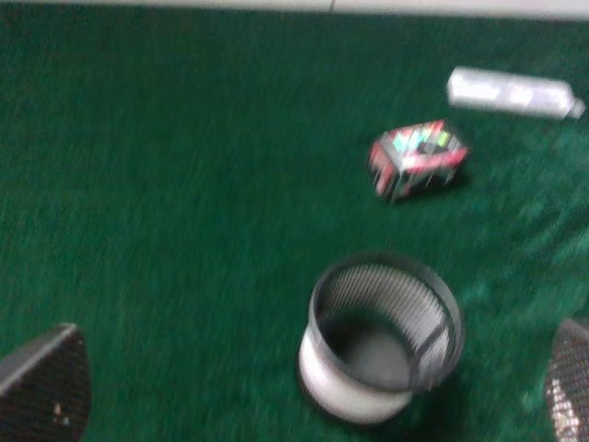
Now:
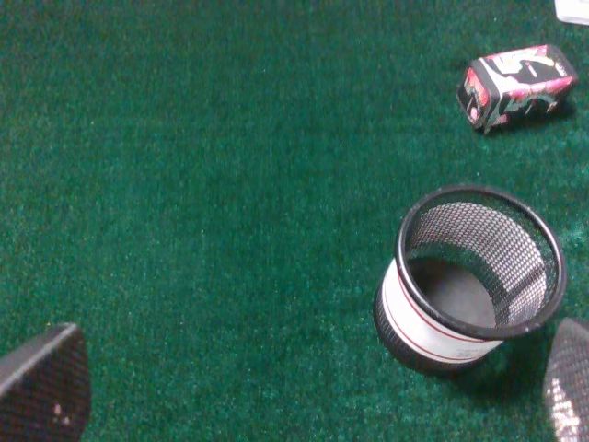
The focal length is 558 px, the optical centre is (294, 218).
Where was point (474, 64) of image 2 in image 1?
[379, 140]
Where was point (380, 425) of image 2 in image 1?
out of view
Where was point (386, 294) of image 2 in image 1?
[303, 356]
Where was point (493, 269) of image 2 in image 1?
[404, 327]
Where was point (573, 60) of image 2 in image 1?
[468, 134]
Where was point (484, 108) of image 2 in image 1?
[388, 182]
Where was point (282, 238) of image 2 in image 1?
[201, 306]
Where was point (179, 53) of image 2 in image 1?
[99, 130]
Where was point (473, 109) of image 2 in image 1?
[379, 182]
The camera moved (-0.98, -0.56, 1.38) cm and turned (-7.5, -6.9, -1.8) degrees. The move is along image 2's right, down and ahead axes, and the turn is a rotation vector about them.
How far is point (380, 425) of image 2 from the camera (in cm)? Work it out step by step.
Same point in image 1: out of view, so can't triangulate
Depth by eye ≈ 33.9 cm
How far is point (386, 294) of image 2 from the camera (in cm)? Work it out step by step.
Same point in image 1: (303, 356)
Lens distortion: small
Without the rotation = (303, 356) rotated by (7.5, 6.9, 1.8) degrees = (367, 283)
Parallax in x = 367 - 386 = -19 px
Pixels from centre = 367 - 294 = 73 px
Depth = (focal length × move right - pixels from centre × move ahead) / parallax = (558 × (-0.98) - 73 × 1.38) / (-19) = (-546.84 - 100.74) / (-19) = -647.58 / (-19) = 34.1 cm
